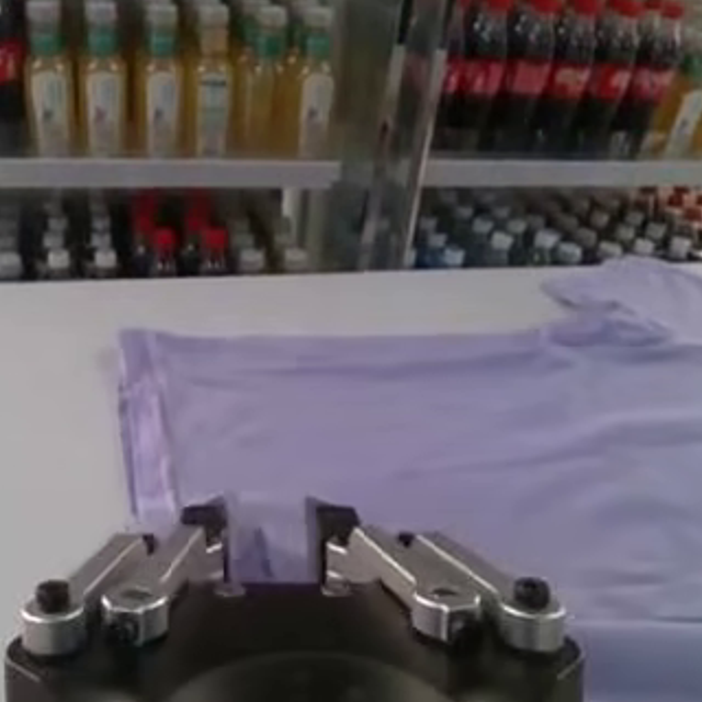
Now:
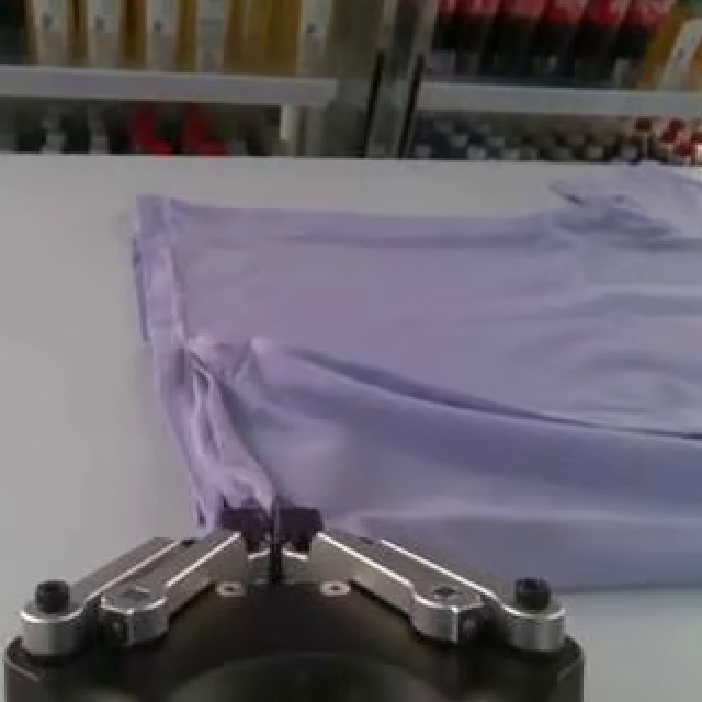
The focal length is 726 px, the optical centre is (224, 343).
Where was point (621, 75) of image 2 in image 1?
[626, 147]
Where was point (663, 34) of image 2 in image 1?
[665, 106]
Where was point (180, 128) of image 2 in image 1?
[182, 211]
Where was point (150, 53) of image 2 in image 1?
[151, 141]
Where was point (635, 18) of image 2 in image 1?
[636, 92]
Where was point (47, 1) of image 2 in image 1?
[47, 95]
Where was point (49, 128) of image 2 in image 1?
[51, 212]
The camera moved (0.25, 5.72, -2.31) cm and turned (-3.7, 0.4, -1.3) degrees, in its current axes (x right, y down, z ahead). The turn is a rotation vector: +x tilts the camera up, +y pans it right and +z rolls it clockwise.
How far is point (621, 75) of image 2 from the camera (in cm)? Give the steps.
Match in image 1: (626, 147)
Lens distortion: small
Corrected for the turn = (626, 147) rotated by (3.7, -0.4, 1.3) degrees = (632, 106)
Disparity in y = 106 - 75 = 31 px
Pixels from centre = 106 - 343 = -237 px
Depth = (focal length · move down - pixels from centre · move ahead) / disparity = (726 · 5.72 - (-237) · (-2.31)) / 31 = (4152.72 - 547.47) / 31 = 3605.25 / 31 = 116.3 cm
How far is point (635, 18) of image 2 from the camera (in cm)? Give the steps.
Match in image 1: (636, 92)
Lens distortion: small
Corrected for the turn = (636, 92) rotated by (3.7, -0.4, 1.3) degrees = (646, 49)
Disparity in y = 49 - 18 = 31 px
Pixels from centre = 49 - 343 = -294 px
Depth = (focal length · move down - pixels from centre · move ahead) / disparity = (726 · 5.72 - (-294) · (-2.31)) / 31 = (4152.72 - 679.14) / 31 = 3473.58 / 31 = 112.1 cm
